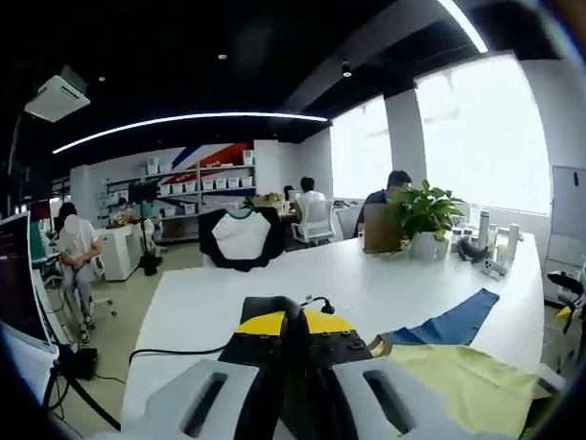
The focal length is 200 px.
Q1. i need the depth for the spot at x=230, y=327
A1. About 46 cm

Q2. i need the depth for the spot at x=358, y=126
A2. About 346 cm

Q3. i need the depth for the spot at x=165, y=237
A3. About 415 cm

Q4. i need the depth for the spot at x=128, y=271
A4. About 241 cm

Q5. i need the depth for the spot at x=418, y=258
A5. About 81 cm

